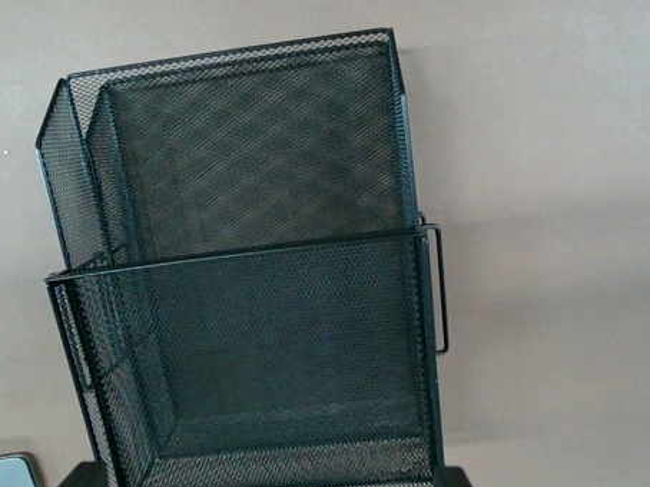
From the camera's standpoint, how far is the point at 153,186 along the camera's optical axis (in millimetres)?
497

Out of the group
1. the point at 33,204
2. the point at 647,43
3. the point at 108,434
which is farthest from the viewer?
the point at 33,204

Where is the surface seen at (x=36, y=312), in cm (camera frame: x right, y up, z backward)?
(-27.8, -6.7, -52.3)

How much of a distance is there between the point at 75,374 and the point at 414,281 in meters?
0.25

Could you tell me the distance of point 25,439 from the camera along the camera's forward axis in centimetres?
55.1

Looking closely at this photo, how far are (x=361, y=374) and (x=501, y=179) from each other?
21.8cm

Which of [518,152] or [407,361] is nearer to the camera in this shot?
[518,152]

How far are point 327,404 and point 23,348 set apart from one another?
303mm

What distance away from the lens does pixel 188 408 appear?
1.751 feet

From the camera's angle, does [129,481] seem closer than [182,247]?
Yes

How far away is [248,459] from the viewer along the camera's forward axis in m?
0.46

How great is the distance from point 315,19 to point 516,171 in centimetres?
21.2

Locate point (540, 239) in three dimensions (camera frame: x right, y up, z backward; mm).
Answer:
(191, 3, -497)

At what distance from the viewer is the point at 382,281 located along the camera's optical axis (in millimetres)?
503

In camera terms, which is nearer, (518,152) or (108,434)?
(108,434)

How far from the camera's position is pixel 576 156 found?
48.2 centimetres

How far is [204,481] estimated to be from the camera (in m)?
0.42

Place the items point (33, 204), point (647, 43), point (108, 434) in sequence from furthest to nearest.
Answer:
point (33, 204), point (647, 43), point (108, 434)

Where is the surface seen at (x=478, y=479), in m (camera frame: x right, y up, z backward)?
(0.155, -0.238, -0.546)

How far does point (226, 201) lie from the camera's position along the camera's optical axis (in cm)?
49.8

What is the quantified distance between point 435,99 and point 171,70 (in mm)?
223

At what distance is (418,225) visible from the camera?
0.36m

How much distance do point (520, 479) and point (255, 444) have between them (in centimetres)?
27.0
